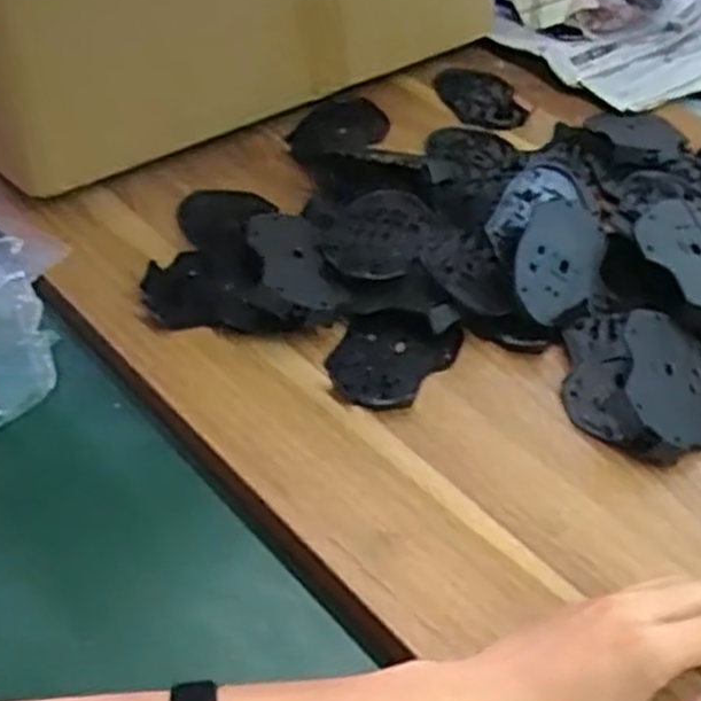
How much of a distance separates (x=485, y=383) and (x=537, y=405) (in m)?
0.036

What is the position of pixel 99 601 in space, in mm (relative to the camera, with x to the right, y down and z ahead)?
(-143, 143, 526)

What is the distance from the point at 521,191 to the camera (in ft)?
2.271

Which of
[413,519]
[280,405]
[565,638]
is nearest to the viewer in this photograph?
[565,638]

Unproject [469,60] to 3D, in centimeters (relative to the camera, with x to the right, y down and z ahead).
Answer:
(12.0, -29.1, 91.0)

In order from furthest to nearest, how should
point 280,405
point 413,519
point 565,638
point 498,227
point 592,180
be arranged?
point 592,180, point 498,227, point 280,405, point 413,519, point 565,638

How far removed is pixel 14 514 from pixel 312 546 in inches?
7.76

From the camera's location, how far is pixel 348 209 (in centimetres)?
69.8

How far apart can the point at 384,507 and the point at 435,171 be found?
1.070 feet

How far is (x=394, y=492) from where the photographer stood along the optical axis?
21.08 inches

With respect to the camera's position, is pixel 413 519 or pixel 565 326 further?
pixel 565 326

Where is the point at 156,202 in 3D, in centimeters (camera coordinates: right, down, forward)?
(-15.8, -12.1, 74.9)

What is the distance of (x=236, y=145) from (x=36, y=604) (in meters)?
0.434

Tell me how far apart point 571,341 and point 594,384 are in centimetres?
4.2

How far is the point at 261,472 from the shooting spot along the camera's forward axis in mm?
548

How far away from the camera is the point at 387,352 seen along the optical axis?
62.7 cm

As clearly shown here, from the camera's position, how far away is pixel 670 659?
1.282 feet

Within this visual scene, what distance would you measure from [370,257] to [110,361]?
196 millimetres

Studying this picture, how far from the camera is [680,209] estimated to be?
2.187 ft

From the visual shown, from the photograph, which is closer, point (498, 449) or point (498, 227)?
point (498, 449)

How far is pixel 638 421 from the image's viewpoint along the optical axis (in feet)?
1.778

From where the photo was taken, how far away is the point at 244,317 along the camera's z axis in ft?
2.039
